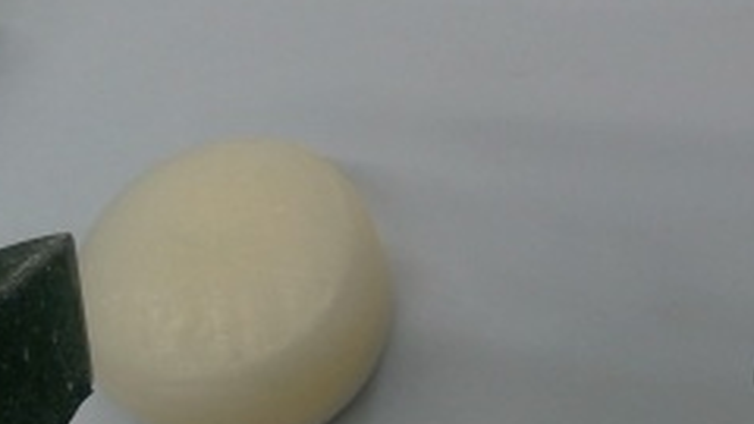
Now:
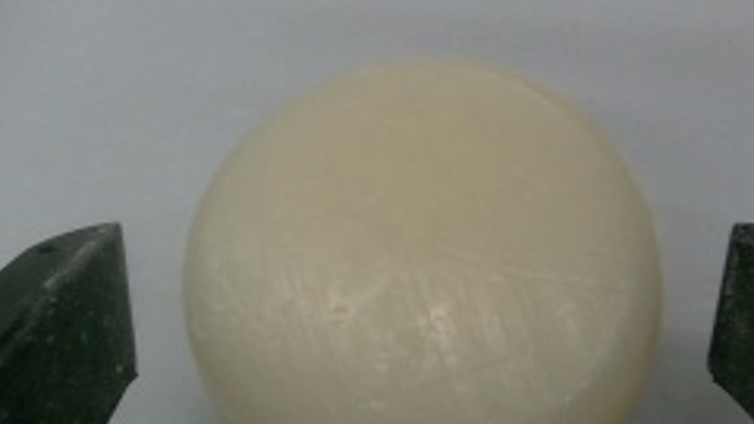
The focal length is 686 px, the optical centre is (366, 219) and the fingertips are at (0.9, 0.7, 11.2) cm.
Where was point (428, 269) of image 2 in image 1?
[214, 269]
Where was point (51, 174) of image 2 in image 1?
[21, 220]
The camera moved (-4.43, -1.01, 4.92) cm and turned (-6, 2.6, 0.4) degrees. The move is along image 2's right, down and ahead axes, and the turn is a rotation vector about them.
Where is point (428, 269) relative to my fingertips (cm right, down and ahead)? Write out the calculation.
Same point in image 1: (214, 269)
Lens distortion: small
With the camera's turn undone = (214, 269) rotated by (6, -2.6, -0.4) degrees = (181, 198)
Disparity in x = 181 − 428 = -247 px
Pixels from centre = 181 − 366 = -185 px
Depth = (focal length × move right − pixels from centre × move ahead) ÷ disparity = (686 × (-4.43) − (-185) × 4.92) ÷ (-247) = (-3038.98 − (-910.2)) ÷ (-247) = -2128.78 ÷ (-247) = 8.6 cm
Right of the camera = (x − centre x) × depth ÷ focal length = (428 − 366) × 8.6 ÷ 686 = 0.8 cm
Down from the camera = (y − centre y) × depth ÷ focal length = (269 − 219) × 8.6 ÷ 686 = 0.6 cm
Offset = (right, down, depth) − fingertips = (0.8, 0.6, 8.6) − (0.9, 0.7, 11.2) = (-0.1, -0.1, -2.6) cm
If I closed now, would that point be between the fingertips? yes
